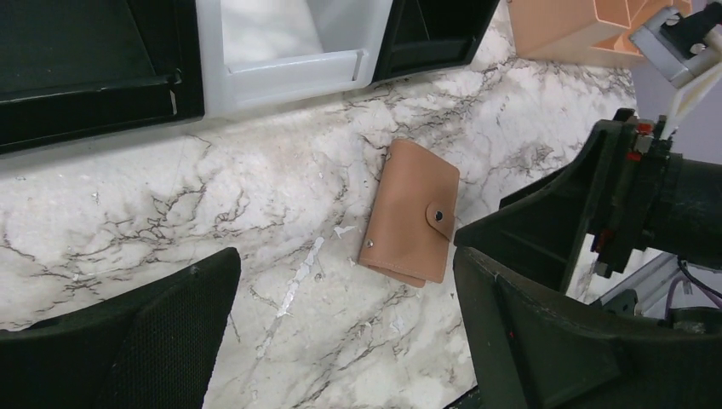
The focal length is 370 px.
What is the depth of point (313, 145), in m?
0.274
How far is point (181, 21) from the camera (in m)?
0.164
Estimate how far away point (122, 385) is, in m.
0.076
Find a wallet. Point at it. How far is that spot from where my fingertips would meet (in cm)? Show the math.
Where the fingertips would meet: pixel (346, 255), depth ≈ 14.9 cm
Wallet: pixel (412, 221), depth ≈ 29.5 cm
Forward = object depth - fingertip depth = 29.5 - 14.9 = 14.6 cm
Right of the fingertips ≈ 4.5 cm
Down from the fingertips ≈ -0.8 cm
Distance = √(forward² + right² + down²) = √(14.6² + 4.5² + (-0.8)²) = 15.3 cm
